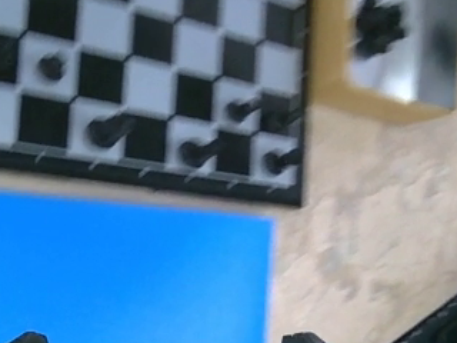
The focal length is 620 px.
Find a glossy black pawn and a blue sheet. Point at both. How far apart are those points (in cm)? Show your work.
Glossy black pawn: pixel (113, 127), depth ~ 36.4 cm
Blue sheet: pixel (130, 279), depth ~ 38.0 cm
Offset across the image ~ 9.1 cm
Depth offset = 38.0 - 36.4 = 1.6 cm
Straight-line distance = sqrt(offset across the image**2 + depth offset**2) = sqrt(9.1**2 + 1.6**2) = 9.2 cm
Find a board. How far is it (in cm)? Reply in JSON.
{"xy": [87, 20], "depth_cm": 36.1}
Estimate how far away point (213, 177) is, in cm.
40.0
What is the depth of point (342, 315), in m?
0.471
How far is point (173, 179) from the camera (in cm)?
38.6
